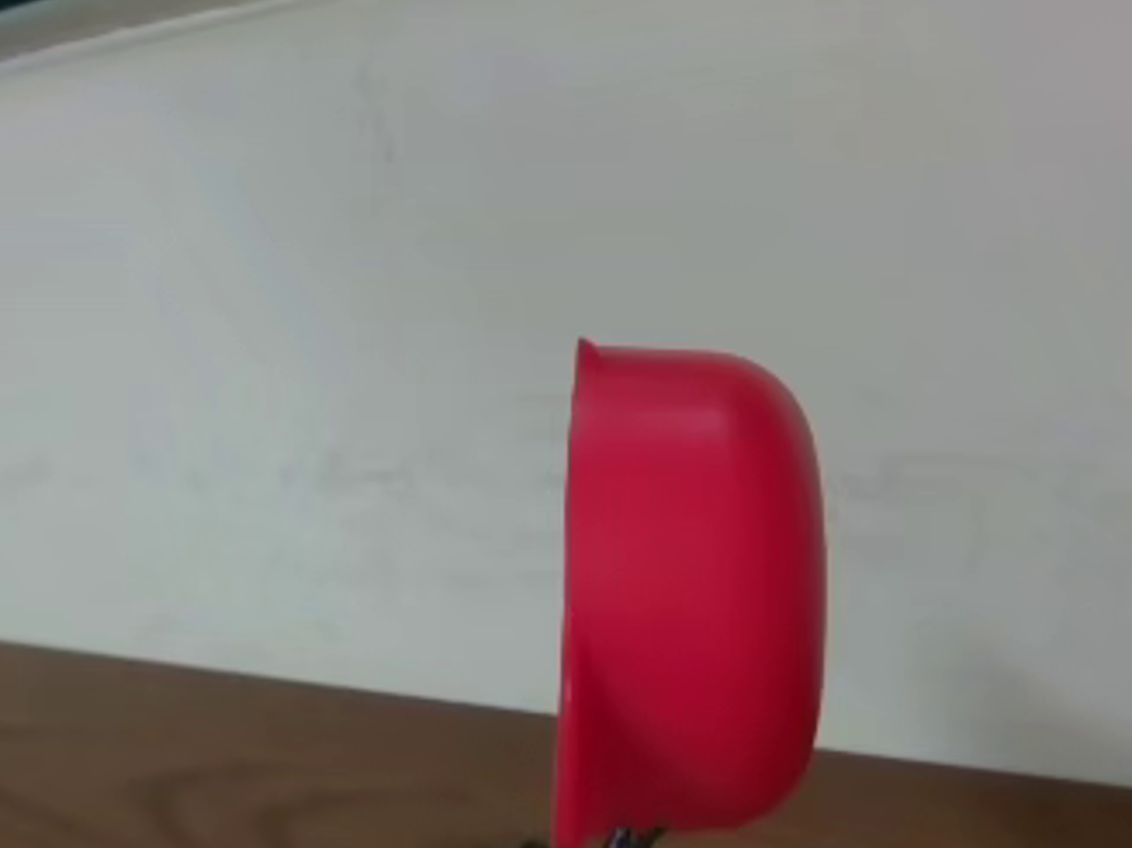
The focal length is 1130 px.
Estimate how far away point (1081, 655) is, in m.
0.450
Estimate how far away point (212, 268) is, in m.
0.531
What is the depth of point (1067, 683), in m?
0.460
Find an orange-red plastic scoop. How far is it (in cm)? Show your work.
Location: (690, 500)
Endpoints: (684, 829), (703, 356)
Span in pixels = √((703 − 684)² + (829 − 356)²) = 473 px
True span ≈ 4.3 cm
Distance from the camera = focal length × true span / span in pixels = 1130 × 4.3 / 473 = 10.3 cm
